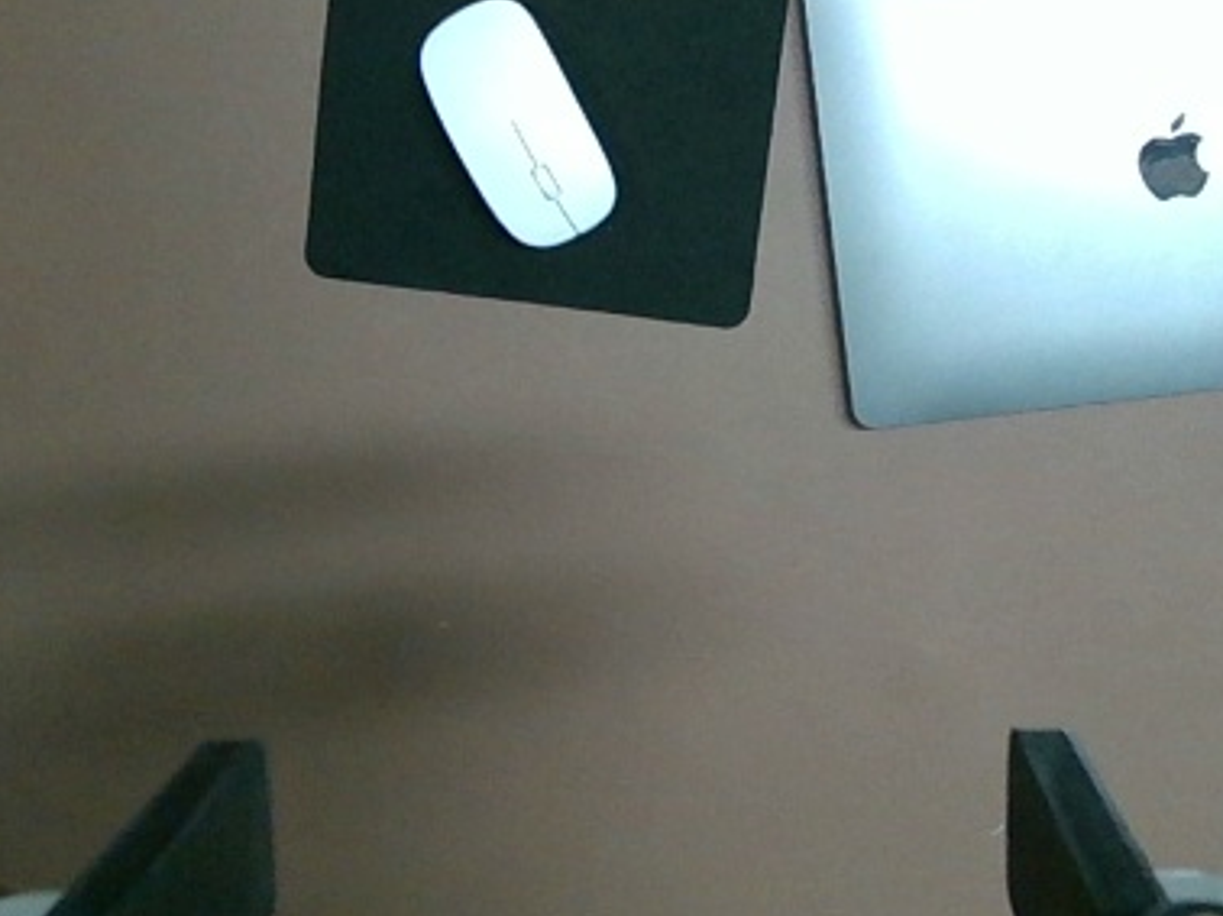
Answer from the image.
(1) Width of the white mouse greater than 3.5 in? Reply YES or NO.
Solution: NO
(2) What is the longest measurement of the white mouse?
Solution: 4.4 in.
